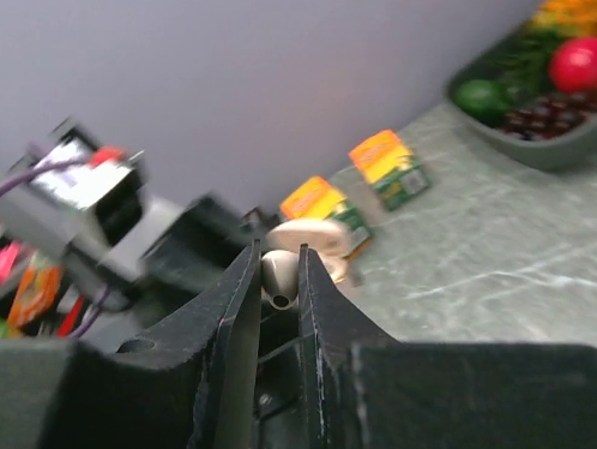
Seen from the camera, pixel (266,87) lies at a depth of 29.1 in.
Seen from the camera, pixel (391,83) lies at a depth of 30.7 in.
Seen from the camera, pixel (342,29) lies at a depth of 28.0 in.
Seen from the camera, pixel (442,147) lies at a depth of 27.9 in.
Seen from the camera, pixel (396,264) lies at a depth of 24.1 in.
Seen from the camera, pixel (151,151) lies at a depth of 29.9 in.
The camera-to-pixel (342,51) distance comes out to 28.8 in.
